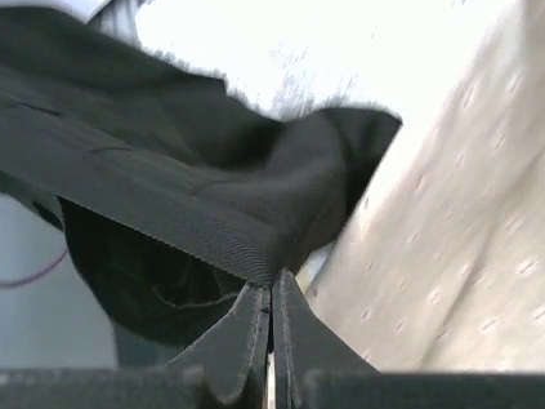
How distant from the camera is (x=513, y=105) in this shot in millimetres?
274

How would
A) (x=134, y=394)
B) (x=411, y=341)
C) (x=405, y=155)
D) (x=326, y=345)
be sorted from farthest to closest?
(x=411, y=341), (x=405, y=155), (x=326, y=345), (x=134, y=394)

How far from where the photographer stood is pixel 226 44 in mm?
612

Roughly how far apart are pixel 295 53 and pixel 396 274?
1.116 feet

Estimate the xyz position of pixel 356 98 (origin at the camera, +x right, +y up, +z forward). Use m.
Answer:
(0.080, 0.100, 0.483)

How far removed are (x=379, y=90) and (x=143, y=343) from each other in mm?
351

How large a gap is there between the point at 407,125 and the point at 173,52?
49.4cm

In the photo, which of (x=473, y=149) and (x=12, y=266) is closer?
(x=473, y=149)

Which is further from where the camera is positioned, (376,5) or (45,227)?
(45,227)

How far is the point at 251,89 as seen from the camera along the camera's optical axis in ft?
1.851

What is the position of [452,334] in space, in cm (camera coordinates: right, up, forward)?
(12.9, -9.3, 35.6)

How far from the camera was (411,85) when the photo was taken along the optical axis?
1.492 feet

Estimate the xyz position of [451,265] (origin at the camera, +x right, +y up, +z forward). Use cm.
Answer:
(11.7, -3.9, 32.7)

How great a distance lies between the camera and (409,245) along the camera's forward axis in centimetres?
26.8

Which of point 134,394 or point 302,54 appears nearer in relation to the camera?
point 134,394

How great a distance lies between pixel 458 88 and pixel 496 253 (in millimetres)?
169

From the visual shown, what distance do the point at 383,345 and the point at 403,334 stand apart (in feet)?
0.074

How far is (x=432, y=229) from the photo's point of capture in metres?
0.278

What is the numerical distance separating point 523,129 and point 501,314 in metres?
0.129

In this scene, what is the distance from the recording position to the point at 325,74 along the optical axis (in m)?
0.513

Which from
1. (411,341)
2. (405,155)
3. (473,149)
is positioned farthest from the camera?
(411,341)

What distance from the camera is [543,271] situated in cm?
34.1

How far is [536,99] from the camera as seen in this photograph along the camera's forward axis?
0.296 meters
